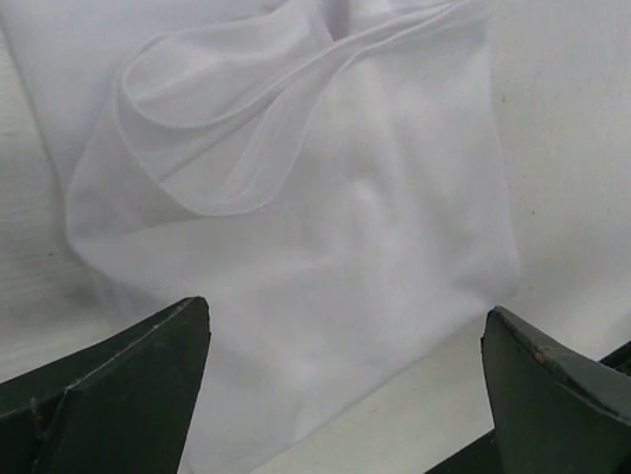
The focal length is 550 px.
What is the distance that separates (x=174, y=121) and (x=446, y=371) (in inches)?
8.62

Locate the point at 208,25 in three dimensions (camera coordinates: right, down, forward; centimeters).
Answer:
(-4.1, -8.1, 21.6)

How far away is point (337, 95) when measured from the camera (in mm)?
254

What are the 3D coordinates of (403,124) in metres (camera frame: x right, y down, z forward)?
(0.045, -0.057, 0.279)

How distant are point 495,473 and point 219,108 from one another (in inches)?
12.57

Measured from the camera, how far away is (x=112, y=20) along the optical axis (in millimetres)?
198

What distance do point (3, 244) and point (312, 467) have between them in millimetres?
181

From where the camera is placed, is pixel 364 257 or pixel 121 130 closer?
pixel 121 130

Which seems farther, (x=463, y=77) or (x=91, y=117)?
(x=463, y=77)

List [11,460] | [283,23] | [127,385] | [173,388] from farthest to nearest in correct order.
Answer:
[283,23], [173,388], [127,385], [11,460]

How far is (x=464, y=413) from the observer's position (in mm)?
349

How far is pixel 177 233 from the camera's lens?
222 millimetres

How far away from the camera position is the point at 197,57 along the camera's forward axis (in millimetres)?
215

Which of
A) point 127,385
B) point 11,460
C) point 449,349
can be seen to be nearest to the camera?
point 11,460

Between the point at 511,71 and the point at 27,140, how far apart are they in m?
0.259

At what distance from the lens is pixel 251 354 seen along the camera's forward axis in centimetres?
25.0

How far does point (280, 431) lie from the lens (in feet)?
0.874

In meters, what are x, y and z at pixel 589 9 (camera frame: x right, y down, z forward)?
(0.185, -0.154, 0.356)

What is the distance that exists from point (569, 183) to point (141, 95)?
0.970 feet

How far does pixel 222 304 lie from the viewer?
0.238m

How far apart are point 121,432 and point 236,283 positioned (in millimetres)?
141

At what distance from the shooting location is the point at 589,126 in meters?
0.378

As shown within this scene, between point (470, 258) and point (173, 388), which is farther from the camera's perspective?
point (470, 258)
